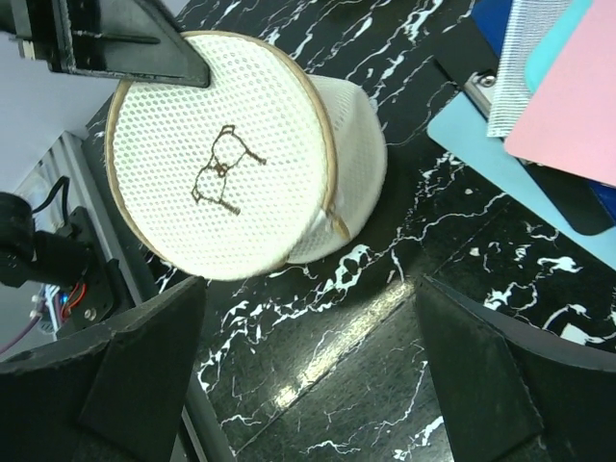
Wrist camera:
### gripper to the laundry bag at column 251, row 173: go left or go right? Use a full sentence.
To line up with the laundry bag, the gripper must shift left.

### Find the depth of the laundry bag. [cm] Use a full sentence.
The camera is separated from the laundry bag by 23.7 cm.

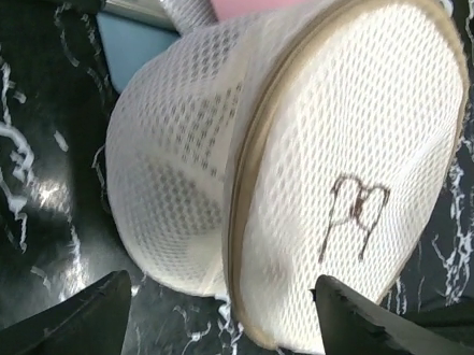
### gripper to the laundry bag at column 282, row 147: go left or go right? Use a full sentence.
To line up with the laundry bag at column 282, row 147, the gripper must shift right.

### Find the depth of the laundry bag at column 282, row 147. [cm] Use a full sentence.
The camera is separated from the laundry bag at column 282, row 147 by 13.8 cm.

